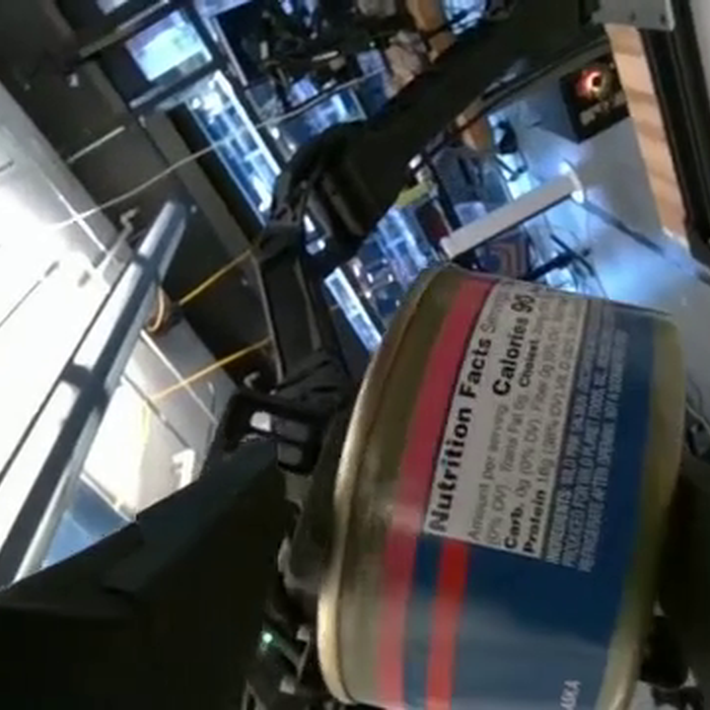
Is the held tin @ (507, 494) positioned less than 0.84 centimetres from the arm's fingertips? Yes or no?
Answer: No.
